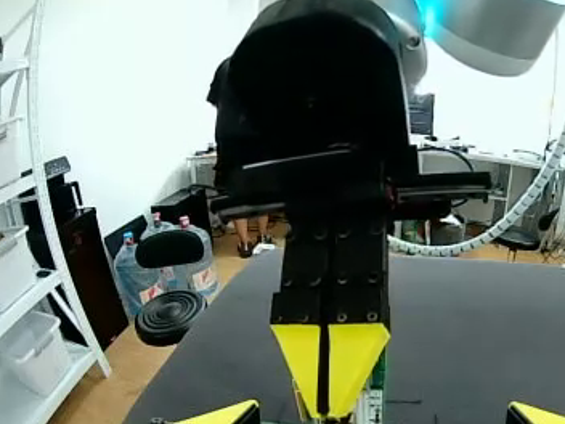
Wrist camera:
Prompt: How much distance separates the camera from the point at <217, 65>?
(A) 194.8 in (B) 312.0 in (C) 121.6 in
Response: C

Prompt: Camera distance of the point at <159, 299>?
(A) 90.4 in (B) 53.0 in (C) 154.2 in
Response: B

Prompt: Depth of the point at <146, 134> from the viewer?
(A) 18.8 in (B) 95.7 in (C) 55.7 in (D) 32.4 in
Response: B

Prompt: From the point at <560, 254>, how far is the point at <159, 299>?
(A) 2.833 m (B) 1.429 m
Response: A

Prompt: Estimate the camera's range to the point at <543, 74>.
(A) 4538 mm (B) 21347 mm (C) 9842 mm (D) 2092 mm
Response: D

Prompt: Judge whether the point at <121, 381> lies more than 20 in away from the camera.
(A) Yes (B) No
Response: A

